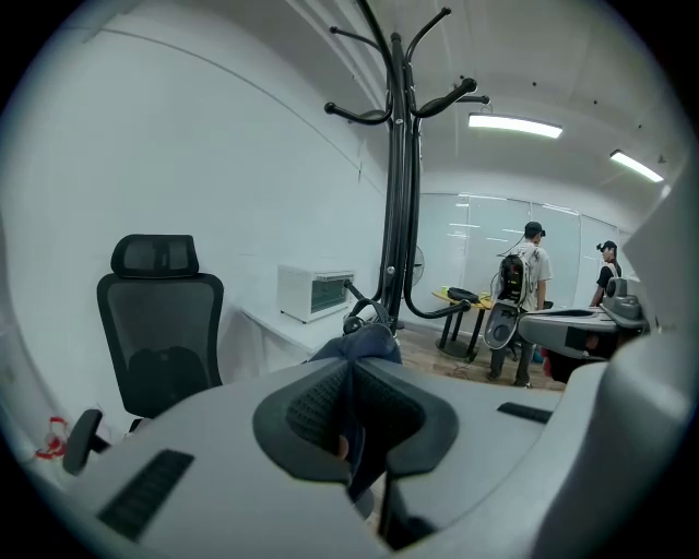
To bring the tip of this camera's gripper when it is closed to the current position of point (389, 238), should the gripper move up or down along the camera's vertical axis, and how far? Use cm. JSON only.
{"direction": "up", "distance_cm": 11.5}

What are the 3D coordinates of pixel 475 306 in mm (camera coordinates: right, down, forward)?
(1467, 321, 1622)

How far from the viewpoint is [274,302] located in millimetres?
1179

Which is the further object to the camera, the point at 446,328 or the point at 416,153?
the point at 446,328

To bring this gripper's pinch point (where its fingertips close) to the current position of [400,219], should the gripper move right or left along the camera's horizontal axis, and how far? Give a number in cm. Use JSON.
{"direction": "right", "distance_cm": 6.9}

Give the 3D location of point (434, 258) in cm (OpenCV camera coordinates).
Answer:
(156.1, -37.2, 280.6)

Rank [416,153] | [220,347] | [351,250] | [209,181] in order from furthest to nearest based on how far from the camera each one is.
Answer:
[351,250] > [220,347] > [209,181] > [416,153]

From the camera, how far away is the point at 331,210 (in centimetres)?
159.6

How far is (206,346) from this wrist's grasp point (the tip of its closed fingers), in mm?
750

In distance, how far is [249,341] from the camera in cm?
102.6

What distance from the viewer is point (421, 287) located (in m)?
2.91

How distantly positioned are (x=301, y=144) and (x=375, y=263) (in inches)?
80.90

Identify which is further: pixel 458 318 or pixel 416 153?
pixel 458 318

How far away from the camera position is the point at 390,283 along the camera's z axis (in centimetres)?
24.4

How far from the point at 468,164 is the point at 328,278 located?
11.892ft

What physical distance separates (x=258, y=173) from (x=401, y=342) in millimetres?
2603

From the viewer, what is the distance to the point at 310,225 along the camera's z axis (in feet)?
4.56

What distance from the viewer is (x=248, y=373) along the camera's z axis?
102.4 centimetres

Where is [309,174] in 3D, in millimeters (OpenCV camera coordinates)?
(-332, -895, 1257)

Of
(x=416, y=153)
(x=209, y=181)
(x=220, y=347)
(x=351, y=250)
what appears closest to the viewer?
(x=416, y=153)

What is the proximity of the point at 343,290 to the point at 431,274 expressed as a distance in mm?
2356

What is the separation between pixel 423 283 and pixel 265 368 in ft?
9.05

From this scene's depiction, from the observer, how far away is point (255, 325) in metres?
1.06

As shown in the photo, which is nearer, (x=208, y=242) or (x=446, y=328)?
(x=208, y=242)

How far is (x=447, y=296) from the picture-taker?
2.02 m

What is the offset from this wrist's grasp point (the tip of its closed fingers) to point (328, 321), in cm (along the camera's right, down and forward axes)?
(-12.0, 18.5, 78.1)

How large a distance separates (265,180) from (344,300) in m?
0.97
